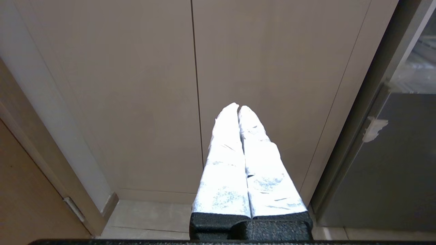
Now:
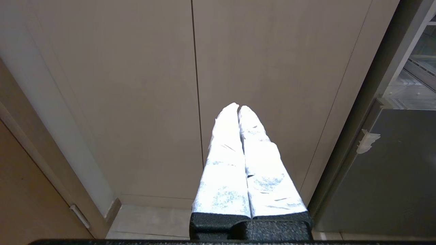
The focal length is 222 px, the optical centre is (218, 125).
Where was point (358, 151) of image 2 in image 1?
[364, 140]
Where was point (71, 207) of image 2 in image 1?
[64, 199]
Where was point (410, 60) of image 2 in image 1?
[420, 41]
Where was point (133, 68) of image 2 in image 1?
[129, 52]
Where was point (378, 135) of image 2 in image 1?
[386, 122]
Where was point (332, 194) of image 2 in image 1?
[337, 186]
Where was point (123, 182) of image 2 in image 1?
[120, 176]
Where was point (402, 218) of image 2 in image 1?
[408, 212]
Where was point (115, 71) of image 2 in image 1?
[110, 55]
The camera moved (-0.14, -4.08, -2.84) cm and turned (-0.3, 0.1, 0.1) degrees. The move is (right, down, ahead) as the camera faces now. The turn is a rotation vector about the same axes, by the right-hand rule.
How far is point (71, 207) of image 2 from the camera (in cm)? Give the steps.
Match in image 1: (64, 199)
Lens distortion: small
Corrected for the turn = (64, 199) rotated by (0.3, -0.1, -0.1) degrees = (64, 198)
Parallax in y = 198 - 207 = -9 px, too small to triangulate
Depth by eye ≈ 80.9 cm
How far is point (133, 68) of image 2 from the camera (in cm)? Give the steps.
Match in image 1: (129, 52)
Lens distortion: small
Corrected for the turn = (129, 52) rotated by (0.3, -0.1, -0.1) degrees = (128, 51)
Parallax in y = 51 - 68 = -17 px
Pixels from centre = 51 - 125 = -74 px
Depth = (focal length * move down - pixels from centre * move ahead) / parallax = (222 * (-4.08) - (-74) * (-2.84)) / (-17) = (-905.76 - 210.16) / (-17) = -1115.92 / (-17) = 65.6 cm
